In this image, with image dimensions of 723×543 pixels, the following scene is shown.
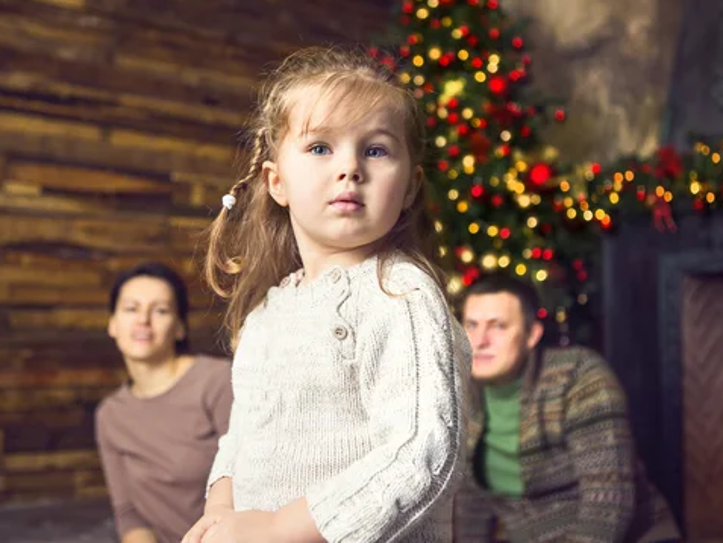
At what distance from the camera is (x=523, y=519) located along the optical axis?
3275mm

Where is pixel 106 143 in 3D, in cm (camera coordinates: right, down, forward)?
(-135, -68, 554)

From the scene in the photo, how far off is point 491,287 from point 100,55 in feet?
9.82

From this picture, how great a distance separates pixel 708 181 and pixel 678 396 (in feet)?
3.68

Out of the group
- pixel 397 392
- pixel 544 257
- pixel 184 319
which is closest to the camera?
pixel 397 392

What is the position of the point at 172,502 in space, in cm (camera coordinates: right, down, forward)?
(-54, 66, 301)

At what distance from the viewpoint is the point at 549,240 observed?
558 centimetres

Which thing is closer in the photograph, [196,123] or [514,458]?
[514,458]

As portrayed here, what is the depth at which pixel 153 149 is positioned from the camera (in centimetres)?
573

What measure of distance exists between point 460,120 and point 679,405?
1.90 m

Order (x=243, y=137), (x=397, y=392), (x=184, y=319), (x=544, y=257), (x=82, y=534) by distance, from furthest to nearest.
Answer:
1. (x=544, y=257)
2. (x=82, y=534)
3. (x=184, y=319)
4. (x=243, y=137)
5. (x=397, y=392)

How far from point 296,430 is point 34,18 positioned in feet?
14.5

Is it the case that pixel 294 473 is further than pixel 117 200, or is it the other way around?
pixel 117 200

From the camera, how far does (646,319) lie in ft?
17.6

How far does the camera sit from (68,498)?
17.8 feet

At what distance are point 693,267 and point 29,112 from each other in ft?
11.2

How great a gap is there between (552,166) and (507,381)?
2.33 m

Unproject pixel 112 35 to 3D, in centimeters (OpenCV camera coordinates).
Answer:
(-132, -126, 557)

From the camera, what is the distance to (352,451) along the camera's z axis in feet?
4.58

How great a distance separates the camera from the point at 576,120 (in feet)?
20.8

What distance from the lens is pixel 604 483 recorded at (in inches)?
119

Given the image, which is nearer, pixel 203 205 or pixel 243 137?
pixel 243 137

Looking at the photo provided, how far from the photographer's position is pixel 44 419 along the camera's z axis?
535 cm
